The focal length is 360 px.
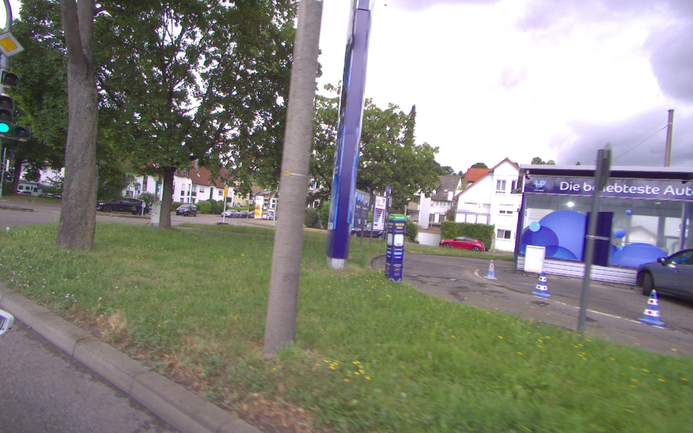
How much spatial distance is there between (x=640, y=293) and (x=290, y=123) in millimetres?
13326

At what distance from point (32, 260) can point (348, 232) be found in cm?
604

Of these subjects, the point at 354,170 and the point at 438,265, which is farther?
the point at 438,265

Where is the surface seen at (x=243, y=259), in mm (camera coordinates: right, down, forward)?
(-2539, 788, 8617)

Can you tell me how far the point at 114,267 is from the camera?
234 inches

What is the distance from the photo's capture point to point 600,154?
4.42 metres

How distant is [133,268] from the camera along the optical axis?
6155 mm

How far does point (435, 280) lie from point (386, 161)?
1264cm

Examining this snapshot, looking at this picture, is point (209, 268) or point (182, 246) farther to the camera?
point (182, 246)

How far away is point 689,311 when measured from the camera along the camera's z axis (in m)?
9.12

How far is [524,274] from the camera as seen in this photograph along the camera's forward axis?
14067mm

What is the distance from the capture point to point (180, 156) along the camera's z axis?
1097 cm

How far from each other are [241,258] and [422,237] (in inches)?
1433

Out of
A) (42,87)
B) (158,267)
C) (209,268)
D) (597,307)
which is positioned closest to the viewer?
(158,267)

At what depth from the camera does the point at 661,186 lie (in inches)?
487

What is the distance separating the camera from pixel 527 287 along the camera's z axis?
411 inches

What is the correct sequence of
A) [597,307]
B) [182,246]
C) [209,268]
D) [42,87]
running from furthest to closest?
[42,87] → [182,246] → [597,307] → [209,268]

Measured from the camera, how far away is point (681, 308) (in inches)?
374

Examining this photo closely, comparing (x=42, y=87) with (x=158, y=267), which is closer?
(x=158, y=267)

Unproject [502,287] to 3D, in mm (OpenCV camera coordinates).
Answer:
(4372, 1666, 10081)

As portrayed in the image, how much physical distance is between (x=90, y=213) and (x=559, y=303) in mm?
10331

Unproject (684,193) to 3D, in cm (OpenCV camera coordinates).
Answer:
(1145, -106, 1212)

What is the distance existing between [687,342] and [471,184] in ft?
124
